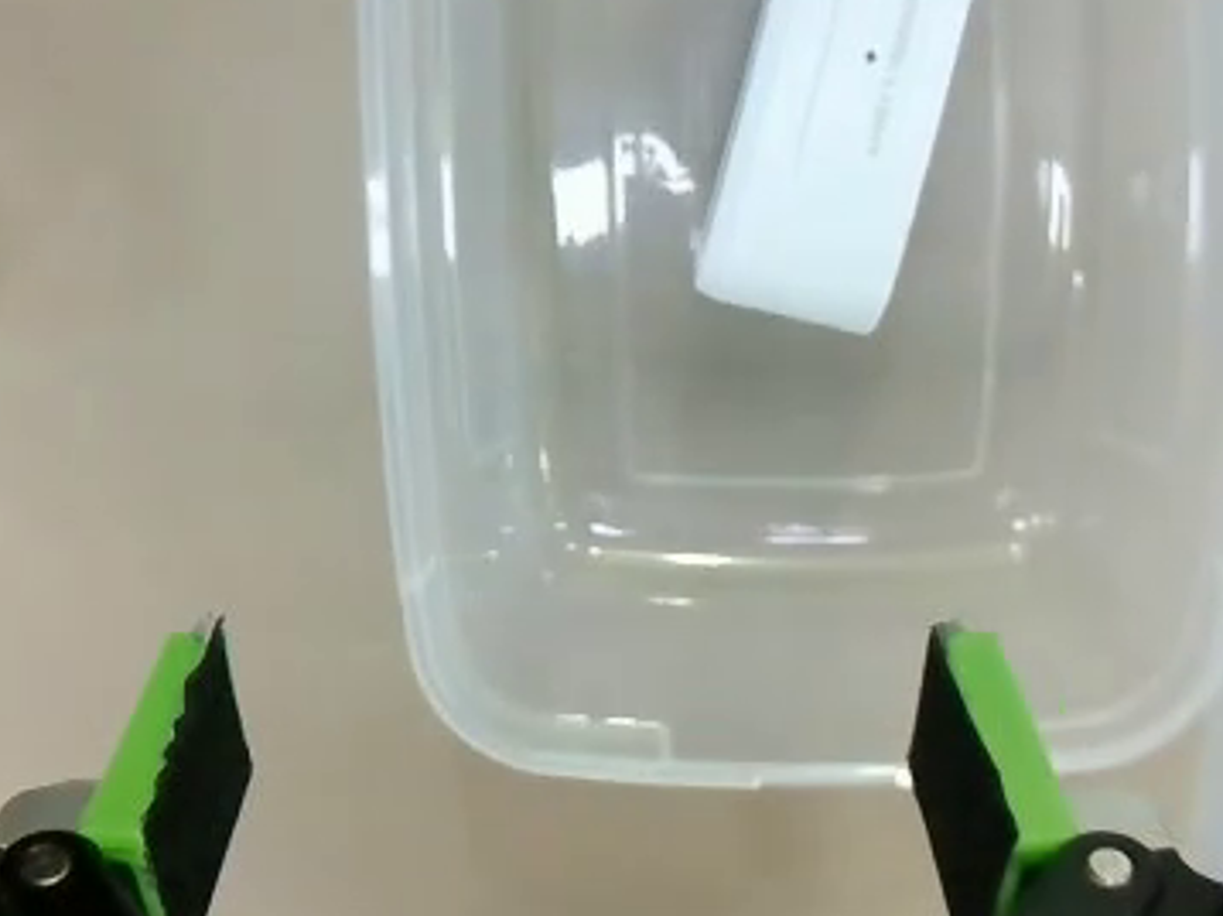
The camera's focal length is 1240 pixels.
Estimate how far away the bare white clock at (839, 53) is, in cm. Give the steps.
Real span ≈ 4.9 cm
Opposite edges: (758, 32), (953, 83)
Apparent span = √((953 - 758)² + (83 - 32)²) = 202 px
Distance from the camera = focal length · real span / apparent span = 1240 · 4.9 / 202 = 30.1 cm
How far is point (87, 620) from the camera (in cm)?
42.1
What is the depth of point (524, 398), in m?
0.379
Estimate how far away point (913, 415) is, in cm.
36.7
